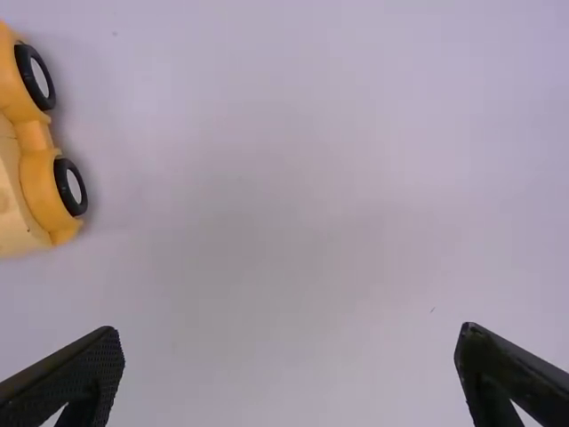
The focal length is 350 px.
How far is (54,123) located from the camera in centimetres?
16.3

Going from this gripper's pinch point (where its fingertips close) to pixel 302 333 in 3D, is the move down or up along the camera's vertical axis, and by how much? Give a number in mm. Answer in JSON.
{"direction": "down", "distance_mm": 37}

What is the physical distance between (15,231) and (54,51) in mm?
86

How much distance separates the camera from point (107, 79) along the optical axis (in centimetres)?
16.6

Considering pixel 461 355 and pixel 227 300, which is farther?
pixel 227 300

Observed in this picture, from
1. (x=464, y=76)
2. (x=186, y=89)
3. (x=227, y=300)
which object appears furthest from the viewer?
(x=464, y=76)

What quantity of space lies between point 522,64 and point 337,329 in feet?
0.708

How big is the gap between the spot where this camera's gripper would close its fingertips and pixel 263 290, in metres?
0.111

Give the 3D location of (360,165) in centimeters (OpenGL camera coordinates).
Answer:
(4.5, 3.2, -21.0)

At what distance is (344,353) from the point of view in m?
0.226

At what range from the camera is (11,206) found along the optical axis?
130 millimetres

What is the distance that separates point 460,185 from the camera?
232 millimetres

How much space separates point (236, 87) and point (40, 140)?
9.4cm

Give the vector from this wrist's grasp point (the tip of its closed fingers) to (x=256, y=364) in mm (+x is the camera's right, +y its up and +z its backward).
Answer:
(-18, -54, -115)

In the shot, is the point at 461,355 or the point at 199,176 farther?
the point at 199,176

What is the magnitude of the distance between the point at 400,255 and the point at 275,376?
0.110m

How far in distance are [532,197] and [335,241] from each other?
157mm

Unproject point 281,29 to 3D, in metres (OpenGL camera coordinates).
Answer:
(-0.002, 0.100, -0.185)

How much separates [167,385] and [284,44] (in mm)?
201

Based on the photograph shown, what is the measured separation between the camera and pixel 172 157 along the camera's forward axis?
180 millimetres

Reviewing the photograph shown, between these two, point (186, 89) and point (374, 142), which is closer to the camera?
point (186, 89)

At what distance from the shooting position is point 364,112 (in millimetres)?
205

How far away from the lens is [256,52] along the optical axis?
0.184m

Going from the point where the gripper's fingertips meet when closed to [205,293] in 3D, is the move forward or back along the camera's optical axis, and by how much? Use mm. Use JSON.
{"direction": "forward", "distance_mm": 100}

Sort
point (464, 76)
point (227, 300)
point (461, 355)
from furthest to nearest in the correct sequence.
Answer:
point (464, 76), point (227, 300), point (461, 355)

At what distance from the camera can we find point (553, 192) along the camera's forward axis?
257mm

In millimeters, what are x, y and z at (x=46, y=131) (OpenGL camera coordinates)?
(-106, 38, -153)
